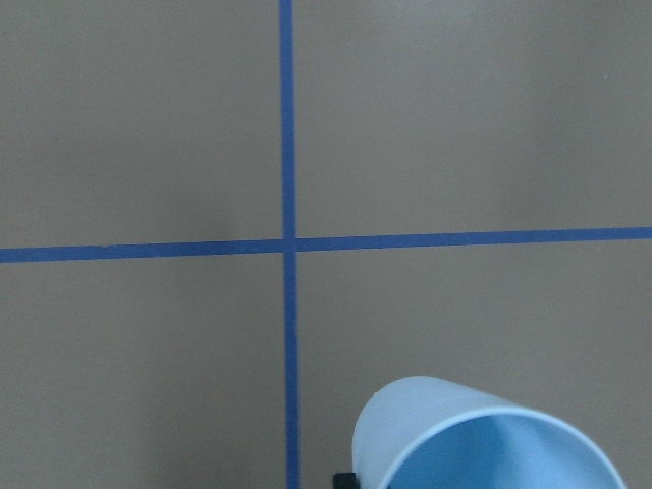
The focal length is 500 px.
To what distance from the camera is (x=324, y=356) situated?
0.377 metres

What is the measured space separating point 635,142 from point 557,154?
7.2 centimetres

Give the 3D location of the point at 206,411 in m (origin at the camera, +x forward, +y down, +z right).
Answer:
(0.365, 0.122, -0.120)

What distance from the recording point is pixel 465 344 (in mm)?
395

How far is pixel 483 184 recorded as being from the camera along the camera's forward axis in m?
0.397

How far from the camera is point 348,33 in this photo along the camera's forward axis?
14.96 inches

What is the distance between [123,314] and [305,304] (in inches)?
5.09

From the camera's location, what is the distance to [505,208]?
1.313 feet

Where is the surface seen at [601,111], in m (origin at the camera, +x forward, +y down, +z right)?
(0.413, -0.111, 0.194)

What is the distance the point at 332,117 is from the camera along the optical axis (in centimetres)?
37.8

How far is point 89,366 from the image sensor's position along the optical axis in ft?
1.155

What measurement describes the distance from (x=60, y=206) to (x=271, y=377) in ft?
0.634

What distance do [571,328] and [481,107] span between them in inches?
7.68

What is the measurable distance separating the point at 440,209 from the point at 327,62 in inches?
5.59

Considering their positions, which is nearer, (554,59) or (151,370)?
(151,370)

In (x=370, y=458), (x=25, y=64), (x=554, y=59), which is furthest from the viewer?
(x=554, y=59)

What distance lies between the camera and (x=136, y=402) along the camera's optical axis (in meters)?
0.357

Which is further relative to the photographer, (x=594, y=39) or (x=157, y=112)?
(x=594, y=39)

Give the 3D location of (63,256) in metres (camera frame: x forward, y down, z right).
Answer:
(0.349, 0.008, -0.216)

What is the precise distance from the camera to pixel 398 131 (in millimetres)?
386

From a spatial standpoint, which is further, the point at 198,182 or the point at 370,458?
the point at 198,182

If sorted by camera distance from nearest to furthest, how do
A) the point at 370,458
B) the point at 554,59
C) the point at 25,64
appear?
the point at 370,458
the point at 25,64
the point at 554,59

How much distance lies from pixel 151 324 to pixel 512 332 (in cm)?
27.7
